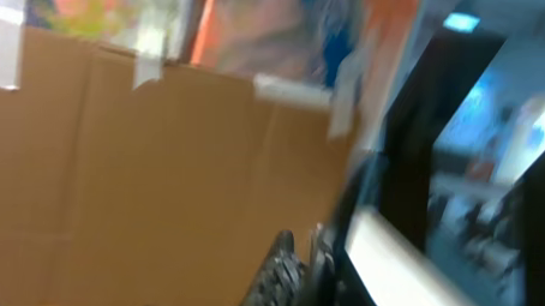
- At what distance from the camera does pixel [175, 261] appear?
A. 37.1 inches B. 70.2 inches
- A. 37.1 inches
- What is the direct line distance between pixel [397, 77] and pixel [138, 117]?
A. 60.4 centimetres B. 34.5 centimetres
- A. 60.4 centimetres
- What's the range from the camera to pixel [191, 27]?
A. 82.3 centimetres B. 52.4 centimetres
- A. 82.3 centimetres
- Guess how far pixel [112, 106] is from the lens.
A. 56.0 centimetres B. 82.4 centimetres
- B. 82.4 centimetres
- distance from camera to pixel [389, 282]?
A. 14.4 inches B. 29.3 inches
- B. 29.3 inches
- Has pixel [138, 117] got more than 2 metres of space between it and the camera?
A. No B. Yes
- A. No
